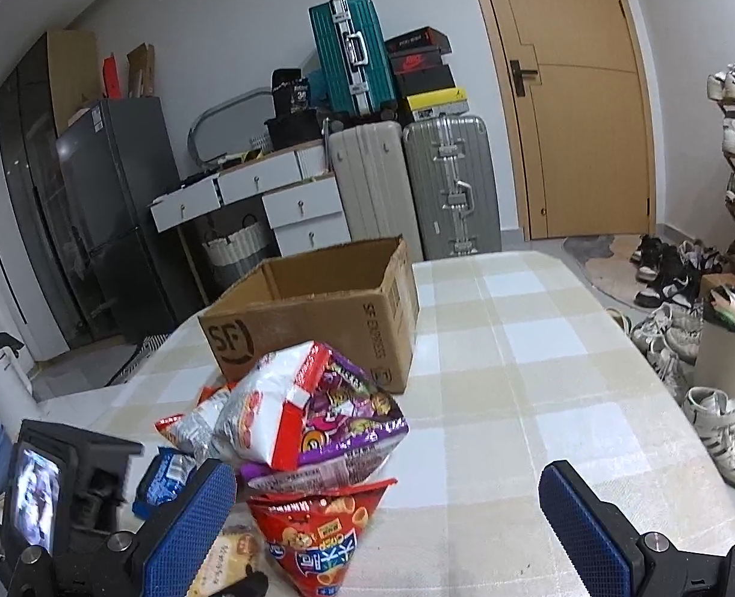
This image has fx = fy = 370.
Depth reading at point 192,180? -> 6.6 ft
Calculate the distance from point 592,529 to point 192,180. -> 7.8 ft
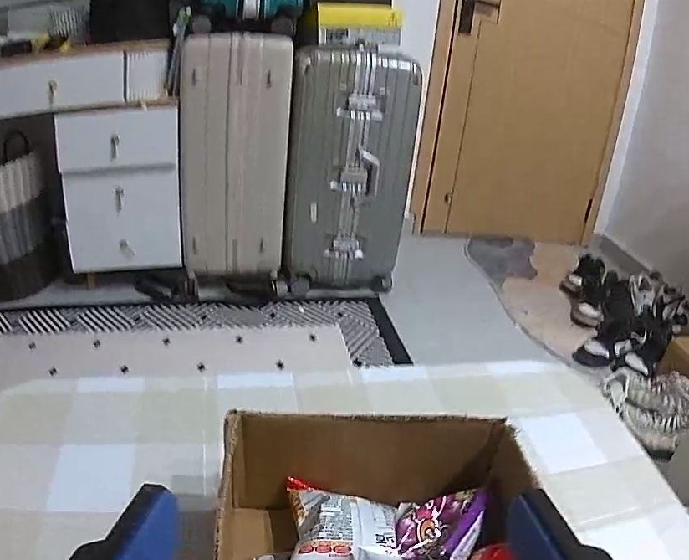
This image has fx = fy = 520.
Depth reading at point 560,189? -> 9.4 ft
Calculate the distance from point 354,178 to point 247,243. -> 1.5 ft
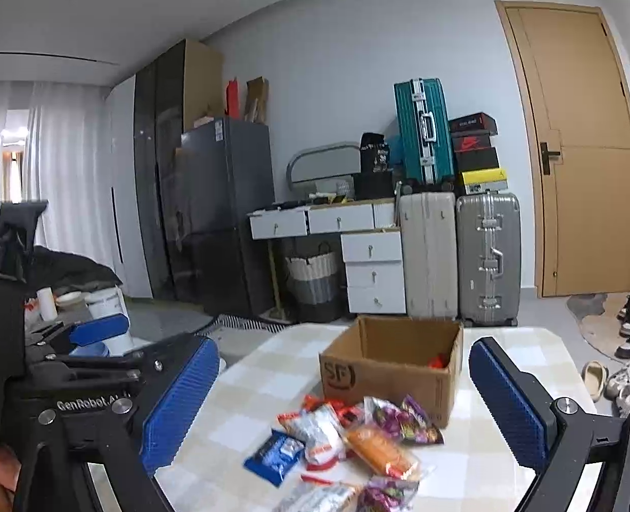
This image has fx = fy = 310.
Depth reading at point 241,120? -> 8.3 ft
Calculate the distance from point 418,61 to point 436,210. -> 4.7 ft
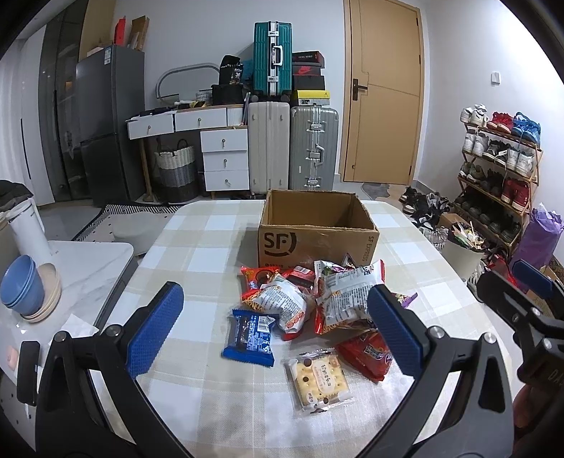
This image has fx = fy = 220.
Depth reading at point 395,199? -> 7.8 ft
Calculate the distance from point 395,199 to point 382,177. -> 2.1 ft
